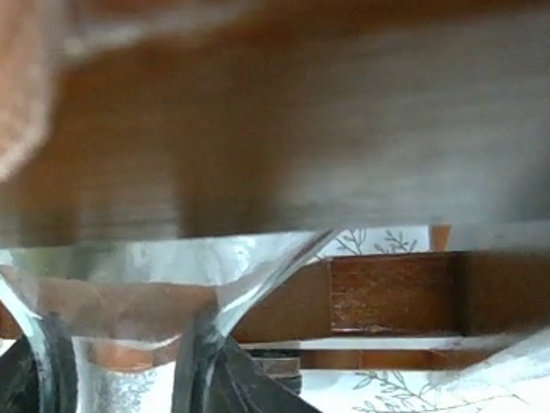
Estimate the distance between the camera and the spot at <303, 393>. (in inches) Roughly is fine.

11 inches.

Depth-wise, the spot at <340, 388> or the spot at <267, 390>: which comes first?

The spot at <267, 390>.

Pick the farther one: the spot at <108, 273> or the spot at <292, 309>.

The spot at <292, 309>.

